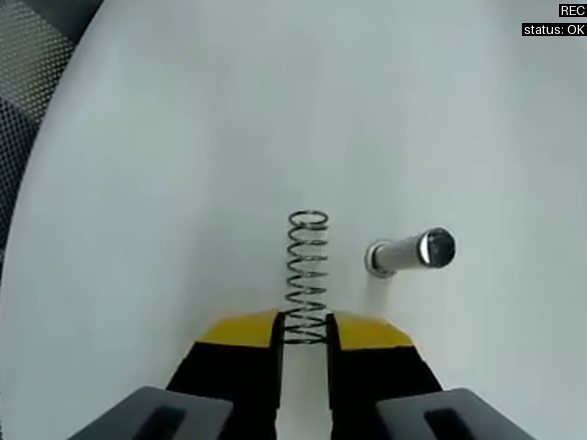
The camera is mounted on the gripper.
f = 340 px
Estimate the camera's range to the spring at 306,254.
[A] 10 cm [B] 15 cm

B

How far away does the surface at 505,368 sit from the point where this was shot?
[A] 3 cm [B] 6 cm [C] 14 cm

C

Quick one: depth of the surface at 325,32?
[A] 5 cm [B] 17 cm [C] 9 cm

B

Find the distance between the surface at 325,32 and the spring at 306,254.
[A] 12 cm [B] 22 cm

A

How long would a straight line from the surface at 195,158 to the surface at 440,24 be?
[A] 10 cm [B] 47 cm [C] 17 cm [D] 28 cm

C

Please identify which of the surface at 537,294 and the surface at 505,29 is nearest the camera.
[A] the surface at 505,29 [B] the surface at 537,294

B

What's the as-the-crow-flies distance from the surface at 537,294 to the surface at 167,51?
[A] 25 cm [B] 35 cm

A

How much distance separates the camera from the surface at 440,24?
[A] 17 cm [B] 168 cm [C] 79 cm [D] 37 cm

A

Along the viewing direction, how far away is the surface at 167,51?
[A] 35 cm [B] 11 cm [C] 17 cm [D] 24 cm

C

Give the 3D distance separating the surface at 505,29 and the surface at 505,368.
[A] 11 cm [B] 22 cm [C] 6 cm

B

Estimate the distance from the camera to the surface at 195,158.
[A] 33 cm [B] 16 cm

B

